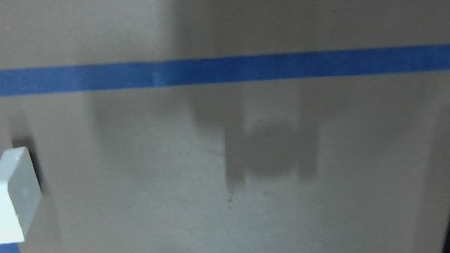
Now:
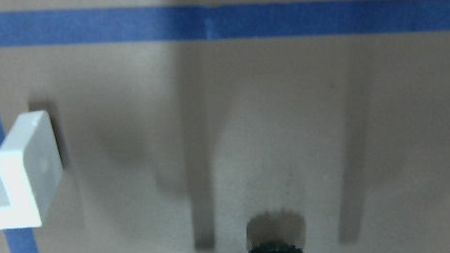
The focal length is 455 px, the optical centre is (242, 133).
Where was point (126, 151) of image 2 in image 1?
[94, 177]
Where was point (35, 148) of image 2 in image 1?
[18, 178]
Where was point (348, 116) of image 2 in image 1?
[275, 144]
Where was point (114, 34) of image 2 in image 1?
[80, 85]
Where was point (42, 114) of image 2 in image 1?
[23, 150]
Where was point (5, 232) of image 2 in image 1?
out of view
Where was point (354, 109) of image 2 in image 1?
[279, 139]
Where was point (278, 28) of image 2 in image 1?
[213, 77]
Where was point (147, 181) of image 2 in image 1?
[113, 202]
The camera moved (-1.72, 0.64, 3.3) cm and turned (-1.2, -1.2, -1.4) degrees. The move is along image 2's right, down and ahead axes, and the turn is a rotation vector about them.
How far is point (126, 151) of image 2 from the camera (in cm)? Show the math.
Same point in image 1: (94, 177)
Lens distortion: small
With the camera's turn undone = (94, 177) rotated by (1.2, 1.2, 1.4) degrees = (104, 164)
Shift in x = 104 - 126 = -22 px
Pixels from centre = 104 - 242 = -138 px
Depth = (focal length × move right - pixels from centre × move ahead) / shift = (455 × (-1.72) - (-138) × 3.3) / (-22) = (-782.6 - (-455.4)) / (-22) = -327.2 / (-22) = 14.9 cm
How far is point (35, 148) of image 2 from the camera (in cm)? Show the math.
Same point in image 1: (18, 178)
Lens distortion: small
With the camera's turn undone = (18, 178) rotated by (1.2, 1.2, 1.4) degrees = (29, 163)
Shift in y = 163 - 148 = 15 px
Pixels from centre = 163 - 133 = 30 px
Depth = (focal length × move down - pixels from centre × move ahead) / shift = (455 × 0.64 - 30 × 3.3) / 15 = (291.2 - 99) / 15 = 192.2 / 15 = 12.8 cm
